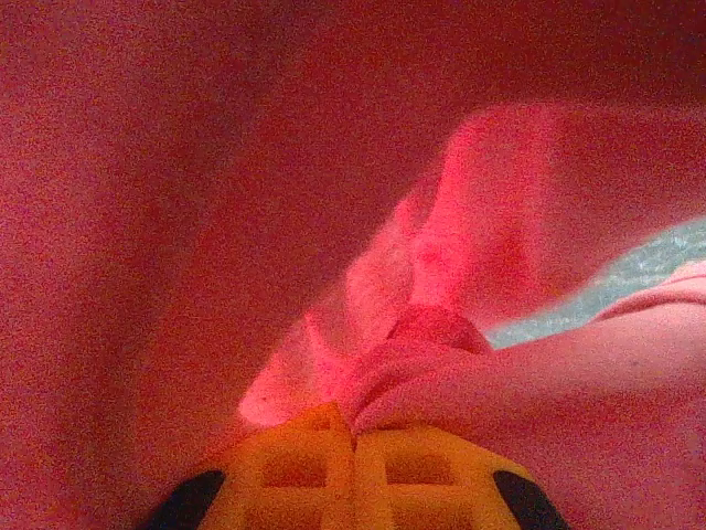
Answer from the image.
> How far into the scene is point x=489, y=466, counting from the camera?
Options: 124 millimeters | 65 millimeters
65 millimeters
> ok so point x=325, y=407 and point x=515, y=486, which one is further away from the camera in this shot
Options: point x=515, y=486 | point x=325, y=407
point x=325, y=407
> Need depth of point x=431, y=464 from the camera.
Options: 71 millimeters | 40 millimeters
71 millimeters
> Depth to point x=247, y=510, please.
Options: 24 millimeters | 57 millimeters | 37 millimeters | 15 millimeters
57 millimeters
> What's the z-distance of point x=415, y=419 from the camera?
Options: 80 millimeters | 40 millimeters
80 millimeters
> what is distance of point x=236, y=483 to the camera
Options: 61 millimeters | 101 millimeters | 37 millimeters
61 millimeters
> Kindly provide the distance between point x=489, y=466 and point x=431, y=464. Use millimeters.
10 millimeters
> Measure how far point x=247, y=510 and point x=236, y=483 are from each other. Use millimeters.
5 millimeters
